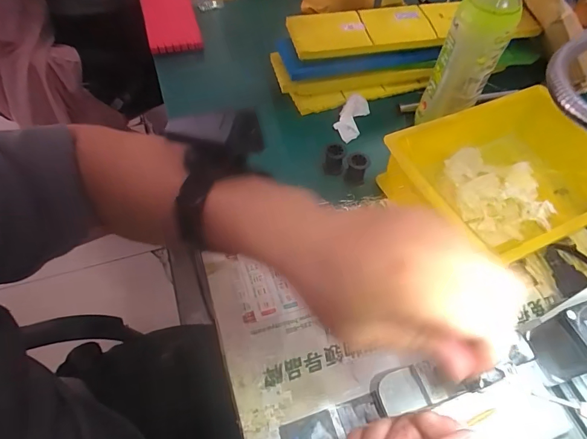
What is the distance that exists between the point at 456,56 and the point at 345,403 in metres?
0.38

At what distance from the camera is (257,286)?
39.5 cm

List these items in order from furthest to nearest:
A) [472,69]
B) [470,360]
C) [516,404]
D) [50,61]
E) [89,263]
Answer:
[89,263], [50,61], [472,69], [516,404], [470,360]

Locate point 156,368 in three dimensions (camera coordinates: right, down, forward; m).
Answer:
(-0.187, 0.204, 0.530)

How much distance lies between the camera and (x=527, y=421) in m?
0.30

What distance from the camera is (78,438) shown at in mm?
314

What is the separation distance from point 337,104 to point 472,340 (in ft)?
1.40

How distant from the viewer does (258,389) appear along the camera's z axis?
13.47 inches

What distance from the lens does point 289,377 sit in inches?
13.75

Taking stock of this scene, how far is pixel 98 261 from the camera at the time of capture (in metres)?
1.21

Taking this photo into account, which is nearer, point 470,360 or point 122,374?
point 470,360

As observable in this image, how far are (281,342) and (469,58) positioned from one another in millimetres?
359

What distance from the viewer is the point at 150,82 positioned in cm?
97.5

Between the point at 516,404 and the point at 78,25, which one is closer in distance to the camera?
the point at 516,404

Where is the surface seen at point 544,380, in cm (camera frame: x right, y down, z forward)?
(20.4, 13.1, 31.6)

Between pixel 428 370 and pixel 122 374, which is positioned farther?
pixel 122 374

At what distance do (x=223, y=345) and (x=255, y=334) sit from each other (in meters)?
0.03

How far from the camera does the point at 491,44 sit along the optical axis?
404 millimetres

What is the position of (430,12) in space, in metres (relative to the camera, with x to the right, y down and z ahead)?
(0.191, -0.289, 0.541)

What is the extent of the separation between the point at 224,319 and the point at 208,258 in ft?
0.23

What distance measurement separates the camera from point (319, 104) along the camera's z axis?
0.54 m

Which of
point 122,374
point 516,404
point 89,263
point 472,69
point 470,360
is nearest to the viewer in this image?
point 470,360

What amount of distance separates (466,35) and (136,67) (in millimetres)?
790
